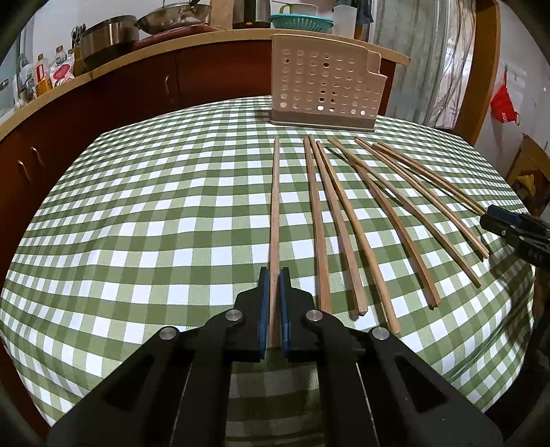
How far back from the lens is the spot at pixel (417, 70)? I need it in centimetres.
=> Looks like 104.6 cm.
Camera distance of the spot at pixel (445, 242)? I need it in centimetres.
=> Roughly 15.1 cm.
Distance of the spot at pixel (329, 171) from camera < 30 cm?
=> yes
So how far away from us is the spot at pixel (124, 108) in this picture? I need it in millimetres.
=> Roughly 533 mm.
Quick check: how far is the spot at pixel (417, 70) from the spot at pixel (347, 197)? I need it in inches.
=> It's about 70.9 in.
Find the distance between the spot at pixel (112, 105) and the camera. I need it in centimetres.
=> Roughly 51.0 cm from the viewpoint.
